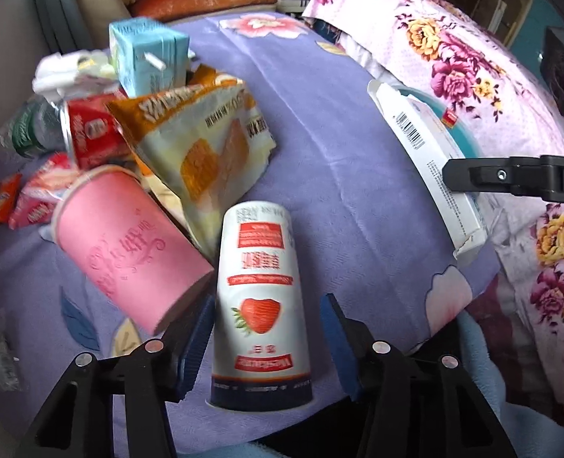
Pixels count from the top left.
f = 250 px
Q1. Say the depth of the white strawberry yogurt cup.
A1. ~107 mm.

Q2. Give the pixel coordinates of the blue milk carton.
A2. (148, 58)

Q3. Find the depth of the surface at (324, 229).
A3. ~180 mm.

